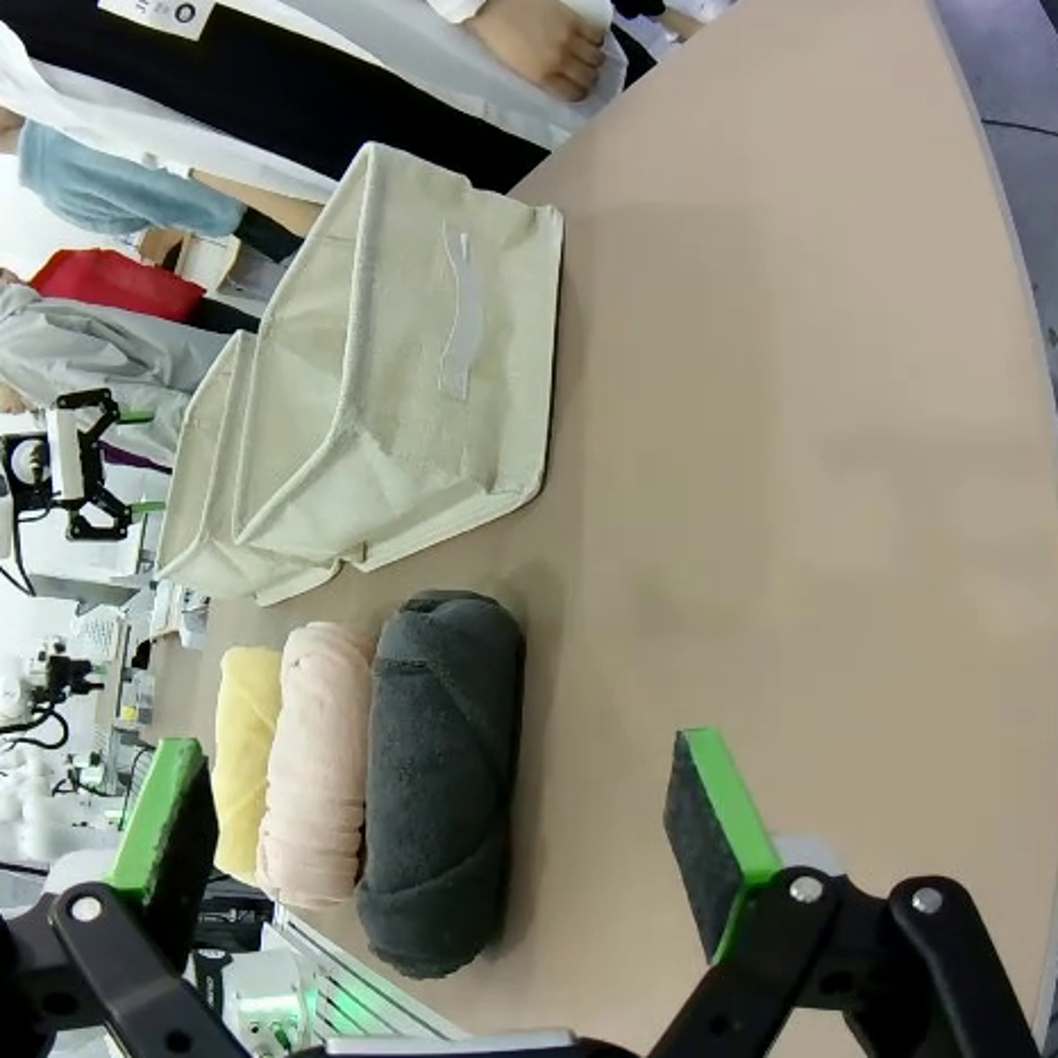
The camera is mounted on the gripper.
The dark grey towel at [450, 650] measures 7.7 centimetres across.
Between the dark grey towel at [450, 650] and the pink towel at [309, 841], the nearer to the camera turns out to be the dark grey towel.
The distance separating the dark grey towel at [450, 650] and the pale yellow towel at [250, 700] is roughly 38.0 centimetres.
